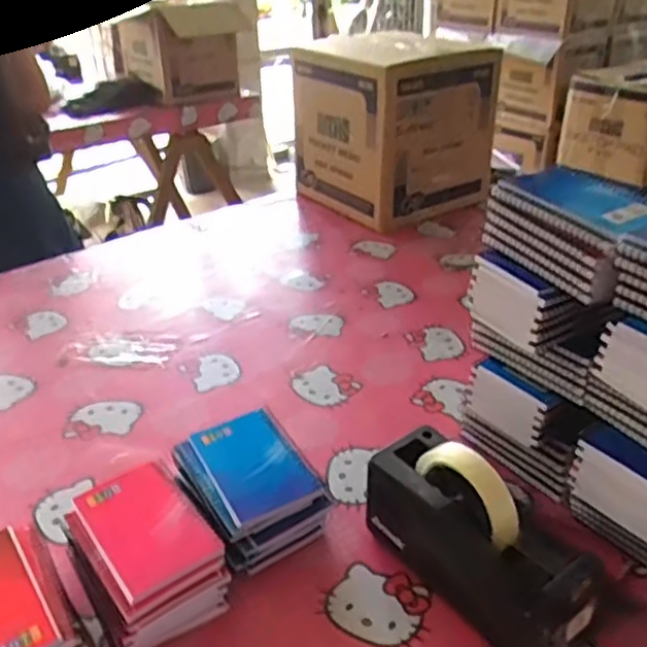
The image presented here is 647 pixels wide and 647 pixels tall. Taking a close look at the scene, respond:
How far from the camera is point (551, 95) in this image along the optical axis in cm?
233.3

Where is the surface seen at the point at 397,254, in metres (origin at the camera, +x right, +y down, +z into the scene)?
(0.128, -0.119, 1.161)

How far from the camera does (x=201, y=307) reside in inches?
39.46

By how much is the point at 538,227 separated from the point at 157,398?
1.601 feet

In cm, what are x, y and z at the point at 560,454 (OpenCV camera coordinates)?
(22.9, 12.7, 64.7)

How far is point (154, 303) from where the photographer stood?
1.031 m

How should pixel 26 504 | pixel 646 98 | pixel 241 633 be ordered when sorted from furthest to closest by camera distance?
pixel 646 98 > pixel 26 504 > pixel 241 633

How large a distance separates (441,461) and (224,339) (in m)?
0.456

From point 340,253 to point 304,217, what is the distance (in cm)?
24.1

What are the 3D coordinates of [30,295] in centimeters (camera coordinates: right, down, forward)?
(-46.0, -4.4, 105.0)

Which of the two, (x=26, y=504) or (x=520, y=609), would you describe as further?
(x=26, y=504)

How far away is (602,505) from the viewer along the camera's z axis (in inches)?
22.60

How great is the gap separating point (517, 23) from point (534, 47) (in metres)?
0.110

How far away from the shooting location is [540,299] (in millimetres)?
561

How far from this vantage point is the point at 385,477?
57.5 centimetres

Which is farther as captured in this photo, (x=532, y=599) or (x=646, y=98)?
(x=646, y=98)

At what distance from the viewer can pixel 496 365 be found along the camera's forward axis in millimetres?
671

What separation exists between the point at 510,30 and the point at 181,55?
1202 mm

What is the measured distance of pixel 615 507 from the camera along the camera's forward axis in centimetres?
56.2

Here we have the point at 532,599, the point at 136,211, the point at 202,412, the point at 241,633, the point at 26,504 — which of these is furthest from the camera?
the point at 136,211

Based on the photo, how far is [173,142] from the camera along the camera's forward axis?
7.375ft

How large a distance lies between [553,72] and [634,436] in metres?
2.065

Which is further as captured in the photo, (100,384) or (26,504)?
(100,384)
